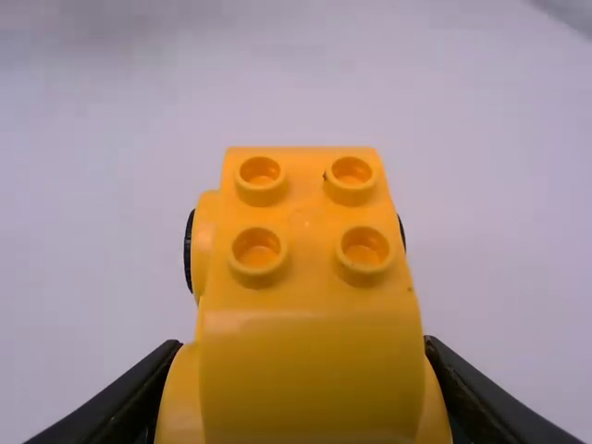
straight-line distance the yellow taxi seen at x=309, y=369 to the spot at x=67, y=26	37.1 cm
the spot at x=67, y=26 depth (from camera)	30.3 cm
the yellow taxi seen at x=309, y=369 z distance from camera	5.1 cm
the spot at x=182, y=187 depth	20.8 cm
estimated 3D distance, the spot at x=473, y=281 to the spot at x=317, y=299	15.2 cm
